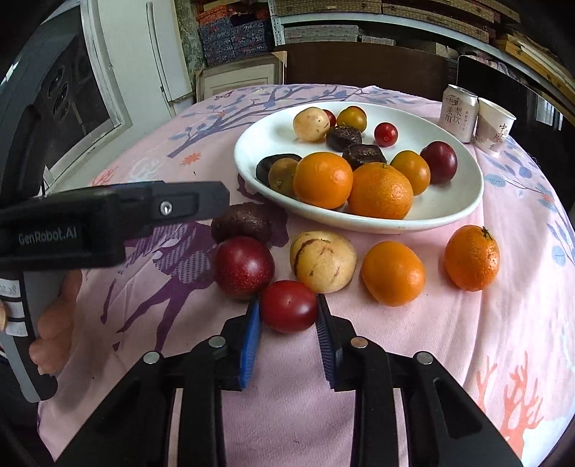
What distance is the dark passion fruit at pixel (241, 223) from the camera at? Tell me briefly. 13.4cm, roughly.
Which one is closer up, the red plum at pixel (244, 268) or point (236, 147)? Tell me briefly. It looks like the red plum at pixel (244, 268) is nearer.
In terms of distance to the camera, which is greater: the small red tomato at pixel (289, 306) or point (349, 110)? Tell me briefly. point (349, 110)
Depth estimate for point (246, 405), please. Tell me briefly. 9.6cm.
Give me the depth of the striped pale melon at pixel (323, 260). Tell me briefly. 11.7cm.
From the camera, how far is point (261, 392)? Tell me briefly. Estimated at 10.1cm.
